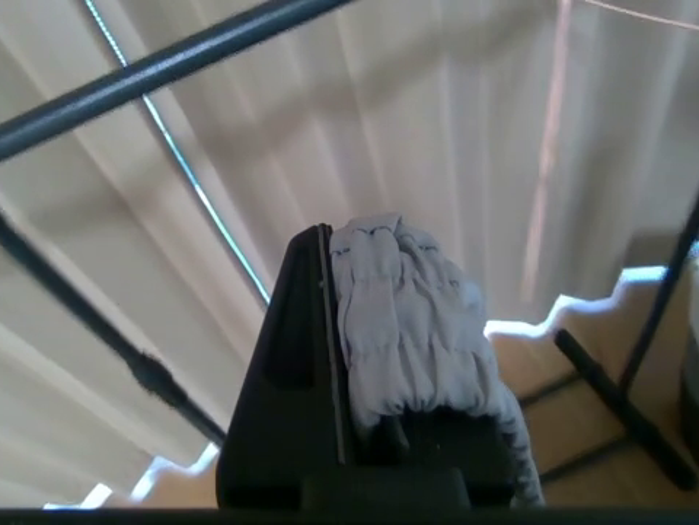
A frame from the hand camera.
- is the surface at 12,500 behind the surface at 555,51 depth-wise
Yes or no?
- Yes
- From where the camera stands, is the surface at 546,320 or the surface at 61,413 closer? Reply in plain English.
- Of the surface at 61,413 and the surface at 546,320, the one nearer the lens is the surface at 61,413.
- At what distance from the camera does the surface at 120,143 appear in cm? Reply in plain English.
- The range from the camera to the surface at 120,143 is 59.6 centimeters.
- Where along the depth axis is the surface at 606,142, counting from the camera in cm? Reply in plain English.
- The depth of the surface at 606,142 is 89.0 centimeters.
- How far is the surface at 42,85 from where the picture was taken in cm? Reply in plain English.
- The camera sees the surface at 42,85 at a depth of 54.0 centimeters.
